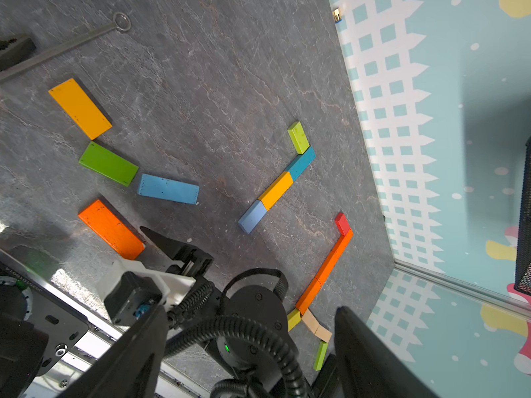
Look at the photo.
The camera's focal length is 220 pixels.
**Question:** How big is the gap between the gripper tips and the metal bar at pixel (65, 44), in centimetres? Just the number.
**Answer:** 33.8

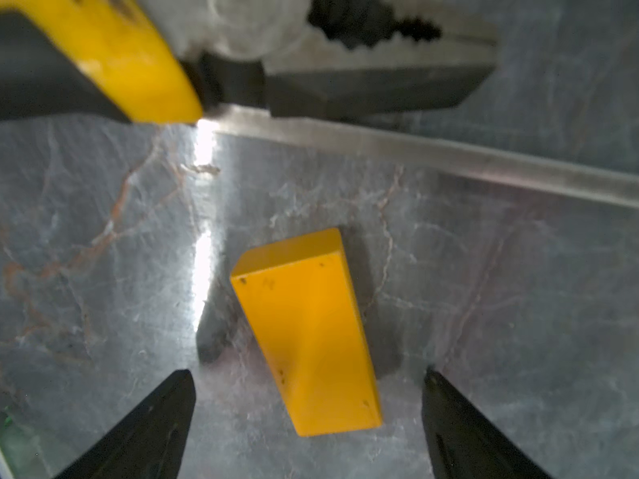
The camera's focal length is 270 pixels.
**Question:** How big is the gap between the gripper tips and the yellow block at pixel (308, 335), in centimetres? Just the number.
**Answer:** 3.3

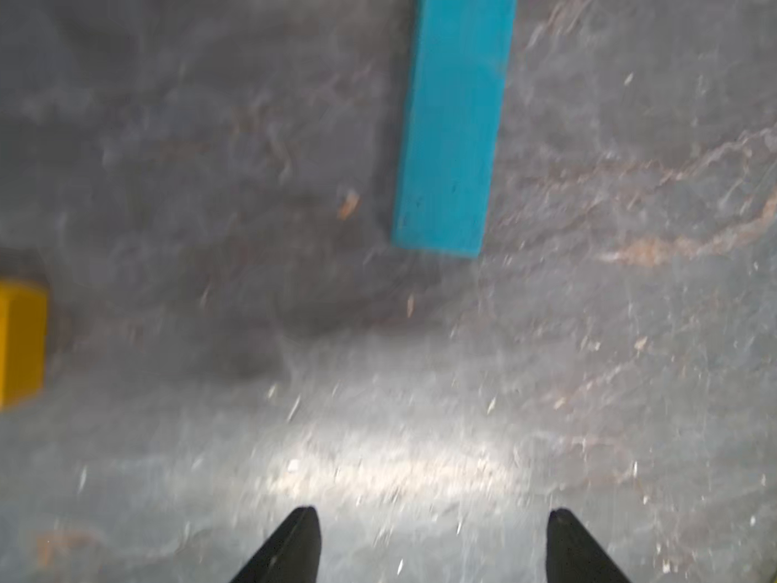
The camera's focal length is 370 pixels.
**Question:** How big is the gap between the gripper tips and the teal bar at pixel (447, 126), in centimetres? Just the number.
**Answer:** 11.0

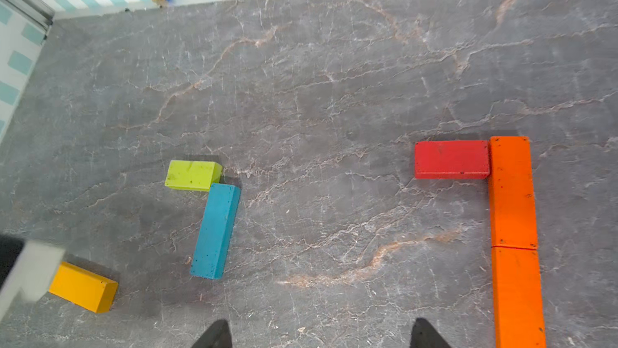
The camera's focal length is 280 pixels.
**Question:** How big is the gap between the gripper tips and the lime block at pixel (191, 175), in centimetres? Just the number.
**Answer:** 26.8

